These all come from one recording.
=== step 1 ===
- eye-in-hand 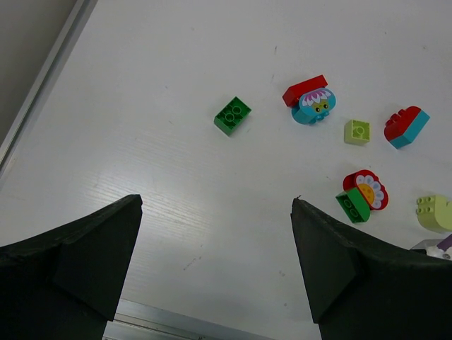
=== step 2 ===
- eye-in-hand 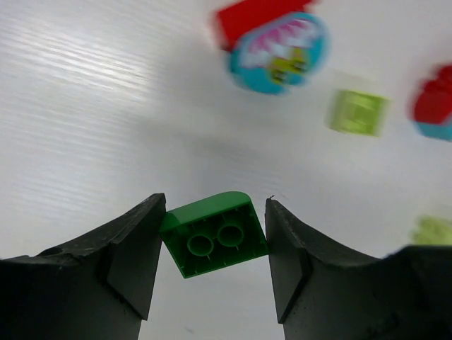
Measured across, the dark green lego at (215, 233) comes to 45 mm.
